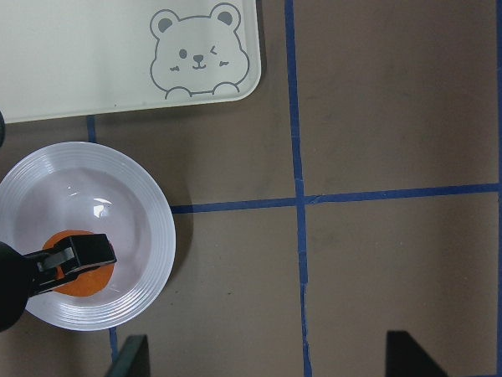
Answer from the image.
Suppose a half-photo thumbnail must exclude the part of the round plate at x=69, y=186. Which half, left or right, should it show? right
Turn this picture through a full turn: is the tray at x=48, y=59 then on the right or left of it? left
